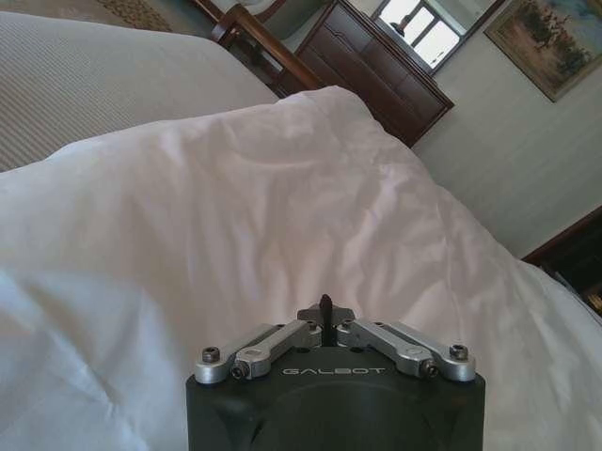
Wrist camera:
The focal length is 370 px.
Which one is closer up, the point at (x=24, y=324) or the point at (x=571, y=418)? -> point at (x=24, y=324)
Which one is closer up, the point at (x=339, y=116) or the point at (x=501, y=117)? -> point at (x=339, y=116)
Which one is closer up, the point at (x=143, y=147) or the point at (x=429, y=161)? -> point at (x=143, y=147)
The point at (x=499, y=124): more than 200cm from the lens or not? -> Yes
